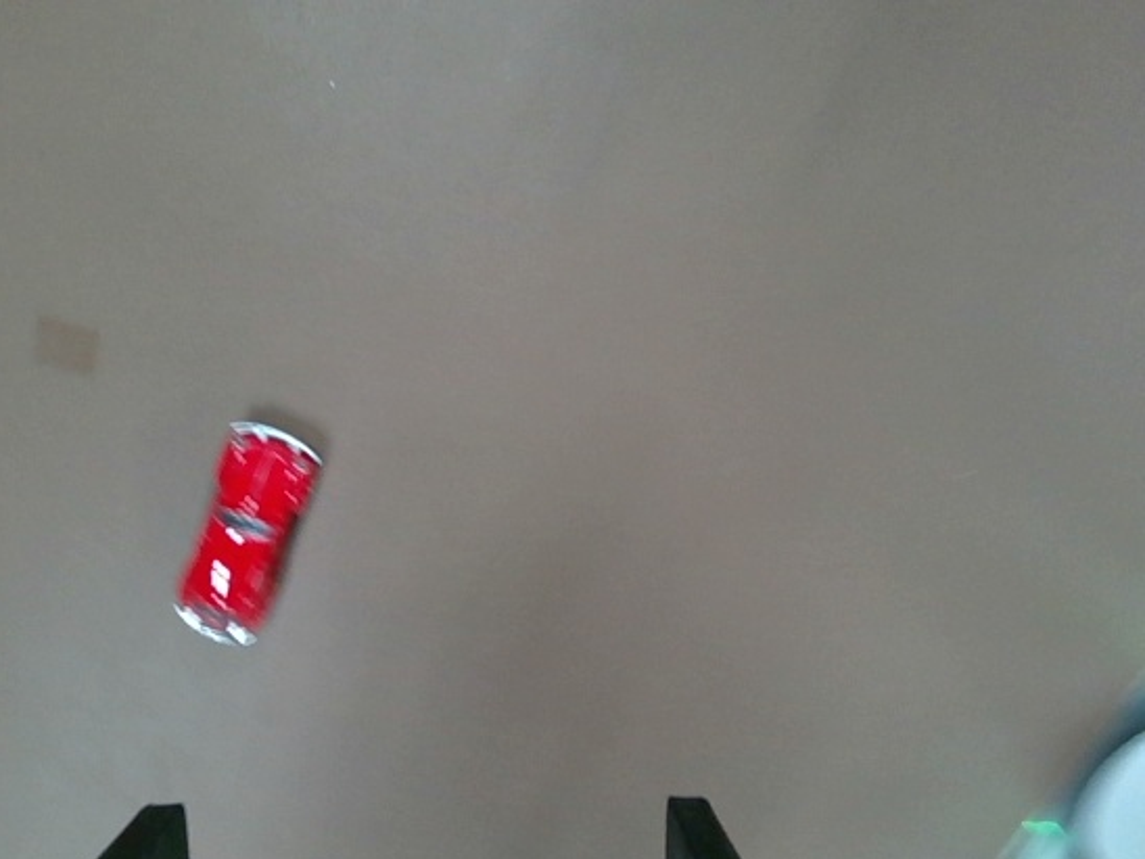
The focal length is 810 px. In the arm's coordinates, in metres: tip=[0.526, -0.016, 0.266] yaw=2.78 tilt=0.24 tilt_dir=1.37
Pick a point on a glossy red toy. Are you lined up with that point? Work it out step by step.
Glossy red toy: at (270, 469)
Going straight down, the gripper lands at: (440, 465)
Error right in the picture ≈ -0.083 m
Error up in the picture ≈ 0.006 m
Picture right, in the arm's axes = (cos(yaw), sin(yaw)) = (cos(2.78), sin(2.78)) = (-0.935, 0.354)
Picture up, in the arm's axes = (-sin(yaw), cos(yaw)) = (-0.354, -0.935)
Move = error right × picture right + error up × picture up = -0.083 × (-0.935, 0.354) + 0.006 × (-0.354, -0.935) = (0.075, -0.035) m
Goal = tip + move = (0.526, -0.016) + (0.075, -0.035) = (0.601, -0.051) m
Length of the move = √(0.075² + (-0.035)²) = 0.083 m
Lined up (within 0.02 m)? 0.083 ≥ 0.02, so no
